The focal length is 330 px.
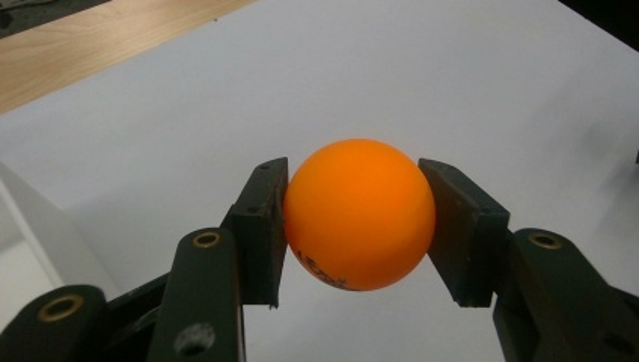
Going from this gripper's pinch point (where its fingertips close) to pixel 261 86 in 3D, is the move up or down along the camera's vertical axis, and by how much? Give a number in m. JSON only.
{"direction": "up", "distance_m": 0.088}

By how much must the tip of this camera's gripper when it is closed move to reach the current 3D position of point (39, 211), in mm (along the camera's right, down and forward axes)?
(-148, 13, 48)

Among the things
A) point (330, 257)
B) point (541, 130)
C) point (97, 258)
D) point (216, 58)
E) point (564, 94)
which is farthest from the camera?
point (564, 94)

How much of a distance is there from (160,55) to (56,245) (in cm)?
21.1

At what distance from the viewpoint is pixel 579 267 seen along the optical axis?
0.203 ft

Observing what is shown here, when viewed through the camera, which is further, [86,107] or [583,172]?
[583,172]

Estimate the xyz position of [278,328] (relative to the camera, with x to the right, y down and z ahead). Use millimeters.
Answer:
(-27, 97, 215)

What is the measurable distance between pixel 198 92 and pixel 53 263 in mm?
196

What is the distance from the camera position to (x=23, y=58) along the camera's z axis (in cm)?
30.1

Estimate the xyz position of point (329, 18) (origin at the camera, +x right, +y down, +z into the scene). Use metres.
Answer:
(0.010, -0.175, 0.351)

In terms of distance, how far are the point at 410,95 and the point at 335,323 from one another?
221 mm

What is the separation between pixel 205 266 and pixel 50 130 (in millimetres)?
275

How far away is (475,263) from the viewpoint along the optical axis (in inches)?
2.99

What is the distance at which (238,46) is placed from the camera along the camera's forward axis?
316mm

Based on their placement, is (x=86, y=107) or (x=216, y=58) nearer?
(x=86, y=107)

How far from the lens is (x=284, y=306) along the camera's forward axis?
221mm

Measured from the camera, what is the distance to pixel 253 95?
29.4cm

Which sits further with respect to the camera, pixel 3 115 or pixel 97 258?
pixel 3 115

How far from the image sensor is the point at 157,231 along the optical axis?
0.232m

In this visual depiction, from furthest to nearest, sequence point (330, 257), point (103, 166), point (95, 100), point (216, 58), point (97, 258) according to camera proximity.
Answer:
point (216, 58)
point (95, 100)
point (103, 166)
point (97, 258)
point (330, 257)

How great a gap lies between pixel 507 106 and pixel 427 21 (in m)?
0.131

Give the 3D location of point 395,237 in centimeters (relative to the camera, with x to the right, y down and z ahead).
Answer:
(1.8, 1.4, 7.9)

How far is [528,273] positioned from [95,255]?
0.249 meters

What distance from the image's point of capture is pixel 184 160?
0.259m

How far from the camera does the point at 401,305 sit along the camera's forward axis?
0.233m

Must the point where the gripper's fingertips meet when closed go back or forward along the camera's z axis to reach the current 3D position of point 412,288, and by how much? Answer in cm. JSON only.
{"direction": "forward", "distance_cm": 12.8}

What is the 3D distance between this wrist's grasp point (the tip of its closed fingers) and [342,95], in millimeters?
214
